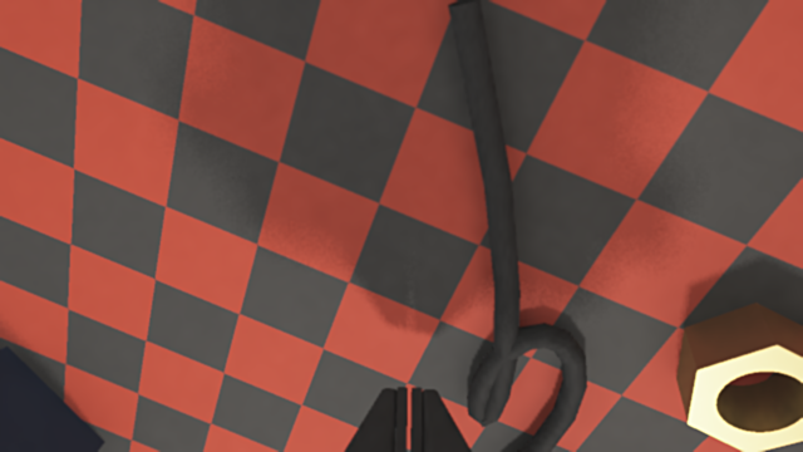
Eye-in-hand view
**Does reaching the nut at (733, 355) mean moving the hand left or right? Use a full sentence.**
The side of the gripper that the nut at (733, 355) is on is the right.

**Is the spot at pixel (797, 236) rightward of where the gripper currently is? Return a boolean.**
true

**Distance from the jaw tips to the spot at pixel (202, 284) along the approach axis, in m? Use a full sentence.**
The approach depth from the fingertips to the spot at pixel (202, 284) is about 0.027 metres.

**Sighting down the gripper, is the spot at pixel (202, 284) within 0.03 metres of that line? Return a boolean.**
false

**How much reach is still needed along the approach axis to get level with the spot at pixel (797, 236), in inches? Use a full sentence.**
The forward distance from the fingertips along the tool axis to the spot at pixel (797, 236) is 0.3 inches.

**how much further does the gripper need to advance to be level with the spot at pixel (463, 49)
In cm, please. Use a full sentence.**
Looking down the gripper's axis, the fingertips are behind the spot at pixel (463, 49) by 1.7 centimetres.

